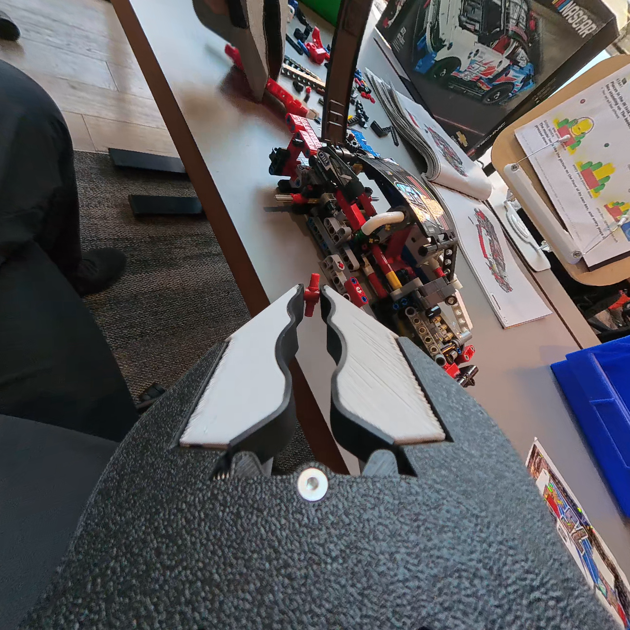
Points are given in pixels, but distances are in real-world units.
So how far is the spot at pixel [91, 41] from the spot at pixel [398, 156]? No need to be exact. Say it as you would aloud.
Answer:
One hundred fifty-two centimetres
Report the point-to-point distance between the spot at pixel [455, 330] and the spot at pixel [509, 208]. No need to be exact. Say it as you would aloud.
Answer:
Fifty-nine centimetres
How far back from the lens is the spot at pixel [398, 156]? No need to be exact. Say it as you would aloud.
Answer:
Forty-one centimetres
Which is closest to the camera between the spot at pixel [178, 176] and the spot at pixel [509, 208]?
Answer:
The spot at pixel [509, 208]
